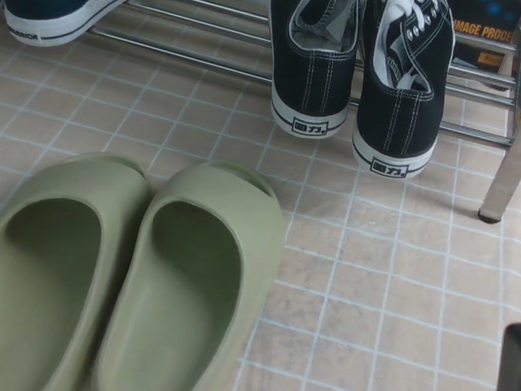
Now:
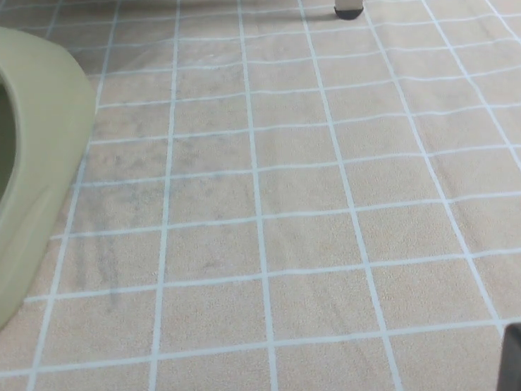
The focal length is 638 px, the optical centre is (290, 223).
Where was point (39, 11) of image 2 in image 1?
[261, 124]
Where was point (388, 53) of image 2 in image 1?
[505, 273]
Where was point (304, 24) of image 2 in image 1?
[451, 214]
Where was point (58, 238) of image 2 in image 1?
[240, 361]
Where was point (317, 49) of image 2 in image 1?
[452, 247]
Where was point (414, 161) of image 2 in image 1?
[487, 390]
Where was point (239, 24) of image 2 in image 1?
[402, 195]
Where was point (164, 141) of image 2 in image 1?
[321, 298]
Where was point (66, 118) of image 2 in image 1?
[267, 274]
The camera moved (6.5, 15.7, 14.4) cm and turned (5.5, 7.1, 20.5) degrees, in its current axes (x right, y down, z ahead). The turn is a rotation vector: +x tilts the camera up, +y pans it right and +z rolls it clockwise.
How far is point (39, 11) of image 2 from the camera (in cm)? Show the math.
In image 1: (261, 124)
Lens distortion: small
Without the rotation = (261, 124) rotated by (-5.5, -7.1, -20.5) degrees = (161, 214)
Parallax in y = 214 − 11 = 203 px
Pixels from centre = 214 − 223 = -9 px
Depth = (focal length × move down − pixels from centre × move ahead) ÷ parallax = (638 × 15.7 − (-9) × 14.4) ÷ 203 = (10016.6 − (-129.6)) ÷ 203 = 10146.2 ÷ 203 = 50.0 cm
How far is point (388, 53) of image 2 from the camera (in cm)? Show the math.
In image 1: (505, 273)
Lens distortion: small
Without the rotation = (505, 273) rotated by (-5.5, -7.1, -20.5) degrees = (437, 268)
Parallax in y = 268 − 53 = 215 px
Pixels from centre = 268 − 223 = 45 px
Depth = (focal length × move down − pixels from centre × move ahead) ÷ parallax = (638 × 15.7 − 45 × 14.4) ÷ 215 = (10016.6 − 648) ÷ 215 = 9368.6 ÷ 215 = 43.6 cm
